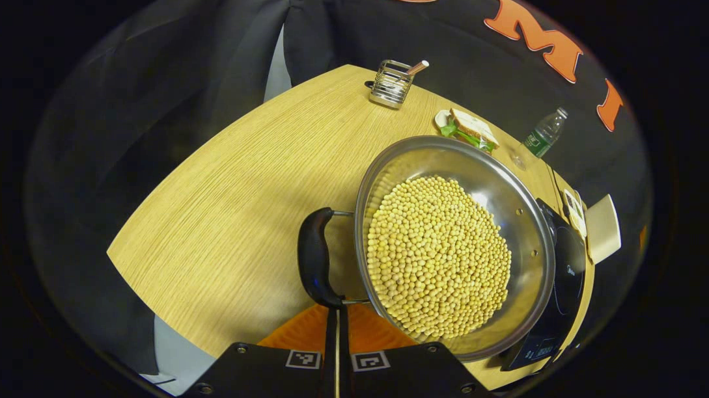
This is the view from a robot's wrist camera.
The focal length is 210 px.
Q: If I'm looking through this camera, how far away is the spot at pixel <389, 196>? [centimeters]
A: ~24.1 cm.
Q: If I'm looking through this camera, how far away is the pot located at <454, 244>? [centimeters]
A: ~23.0 cm.
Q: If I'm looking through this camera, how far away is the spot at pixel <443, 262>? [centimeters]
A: ~21.3 cm.
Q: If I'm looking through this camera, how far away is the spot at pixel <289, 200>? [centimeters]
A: ~22.8 cm.
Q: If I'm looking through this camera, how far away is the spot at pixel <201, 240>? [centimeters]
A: ~17.4 cm.
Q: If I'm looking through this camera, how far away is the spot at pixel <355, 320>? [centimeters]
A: ~10.3 cm.
